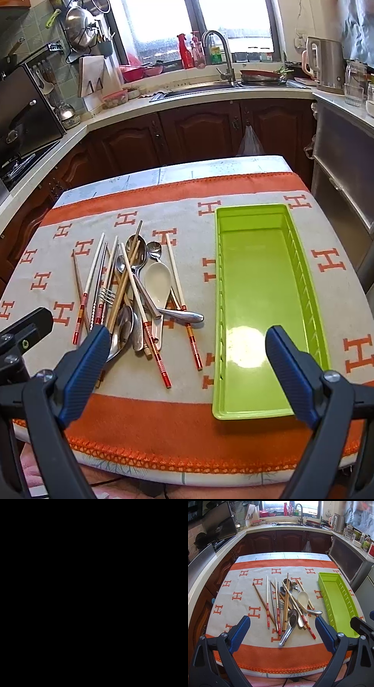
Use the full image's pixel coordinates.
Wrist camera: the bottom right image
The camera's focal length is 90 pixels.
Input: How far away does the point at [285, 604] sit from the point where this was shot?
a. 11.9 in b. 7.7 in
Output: a
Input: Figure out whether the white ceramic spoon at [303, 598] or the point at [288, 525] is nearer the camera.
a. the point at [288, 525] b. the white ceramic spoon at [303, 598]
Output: b
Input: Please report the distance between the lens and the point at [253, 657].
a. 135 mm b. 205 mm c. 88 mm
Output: b
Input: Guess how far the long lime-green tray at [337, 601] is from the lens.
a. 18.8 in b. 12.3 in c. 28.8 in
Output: b
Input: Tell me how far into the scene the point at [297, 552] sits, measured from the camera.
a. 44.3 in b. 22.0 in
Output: b
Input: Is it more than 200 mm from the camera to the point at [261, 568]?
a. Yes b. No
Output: a
